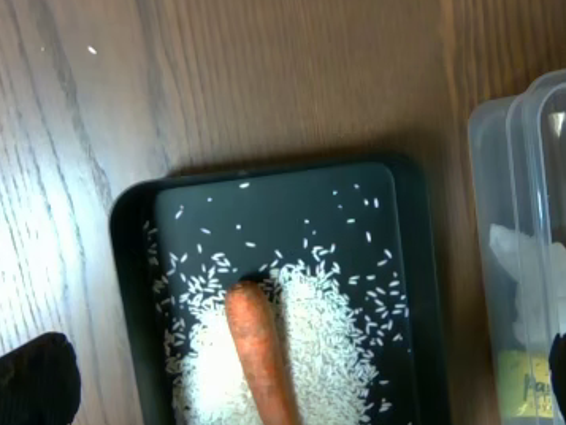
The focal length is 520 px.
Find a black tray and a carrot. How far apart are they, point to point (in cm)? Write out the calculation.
Black tray: pixel (284, 197), depth ≈ 33.9 cm
Carrot: pixel (249, 316), depth ≈ 31.8 cm
Gap in the image plane ≈ 7.5 cm
Depth gap = 33.9 - 31.8 = 2.1 cm
Total distance = √(gap in the image plane² + depth gap²) = √(7.5² + 2.1²) = 7.8 cm
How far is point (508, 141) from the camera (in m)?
0.300
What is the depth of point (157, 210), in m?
0.329
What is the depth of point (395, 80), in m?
0.342
